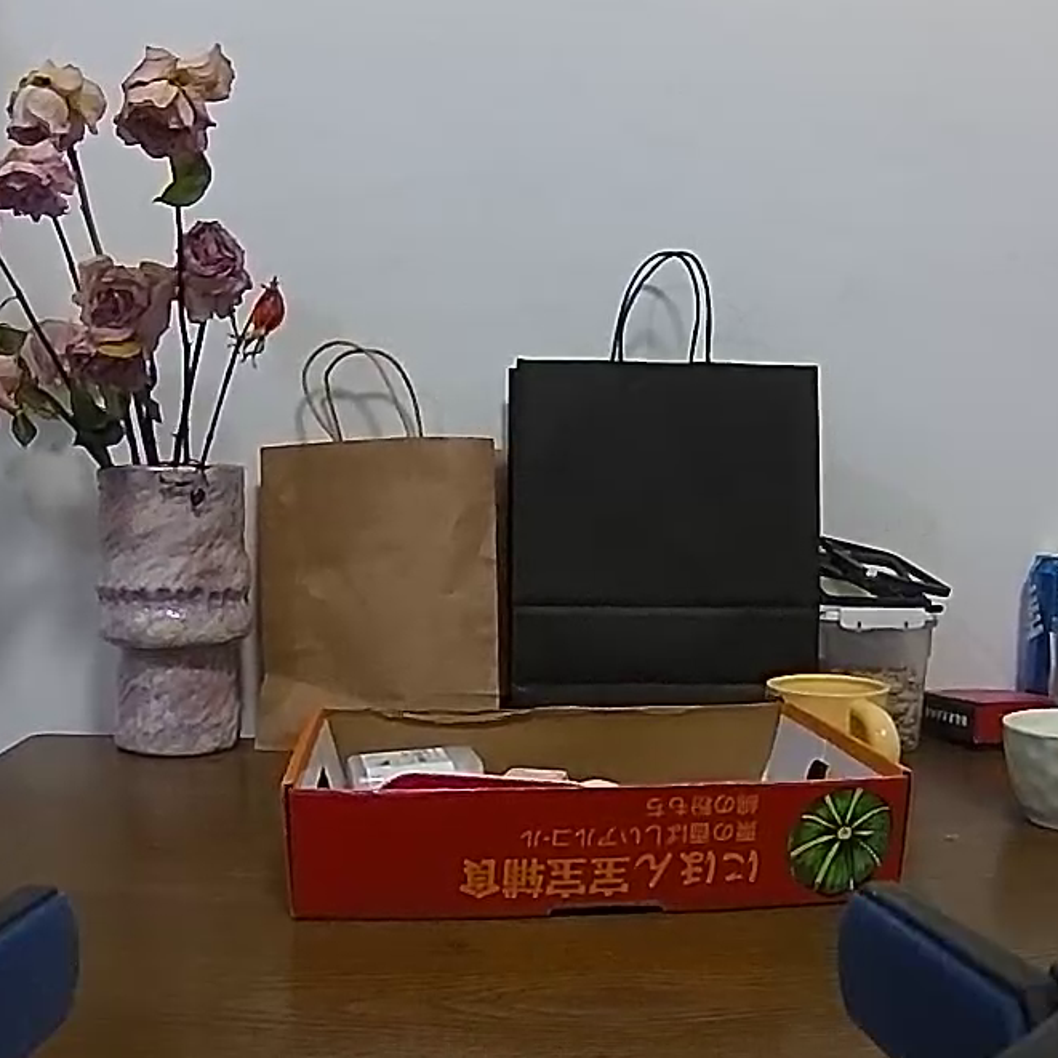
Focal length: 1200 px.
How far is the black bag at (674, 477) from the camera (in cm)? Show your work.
Real size ≈ 25.6 cm
Edge pixels: (508, 477), (818, 477)
Size in the image = 818 - 508 = 310 px
Depth = focal length * real size / size in the image = 1200 * 25.6 / 310 = 99.1 cm
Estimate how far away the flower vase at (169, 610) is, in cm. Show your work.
Real size ≈ 12.5 cm
Edge pixels: (101, 610), (250, 610)
Size in the image = 250 - 101 = 149 px
Depth = focal length * real size / size in the image = 1200 * 12.5 / 149 = 100.7 cm
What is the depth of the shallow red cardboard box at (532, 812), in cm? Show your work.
Real size ≈ 32.6 cm
Edge pixels: (284, 816), (906, 806)
Size in the image = sqrt((906 - 284)^2 + (816 - 806)^2) = 622 px
Depth = focal length * real size / size in the image = 1200 * 32.6 / 622 = 62.9 cm
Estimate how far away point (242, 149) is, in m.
1.037
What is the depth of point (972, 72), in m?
1.022
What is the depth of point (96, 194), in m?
1.039
